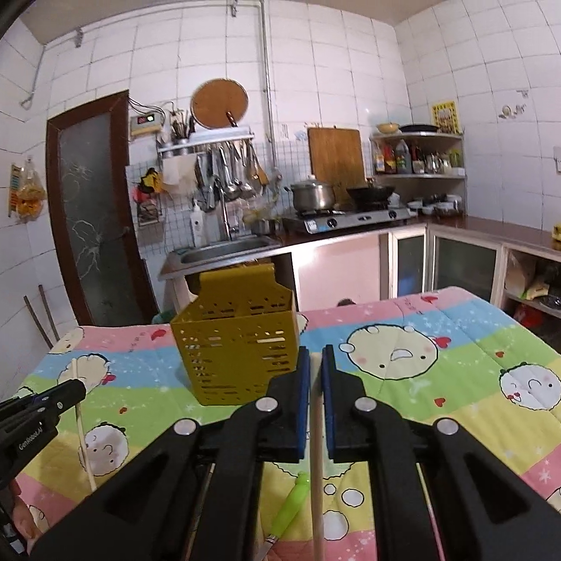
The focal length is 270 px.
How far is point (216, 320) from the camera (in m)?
0.28
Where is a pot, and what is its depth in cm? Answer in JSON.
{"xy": [313, 195], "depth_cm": 136.8}
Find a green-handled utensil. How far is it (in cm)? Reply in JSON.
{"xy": [297, 495], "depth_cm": 18.7}
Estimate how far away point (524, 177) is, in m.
1.25
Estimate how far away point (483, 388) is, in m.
0.27
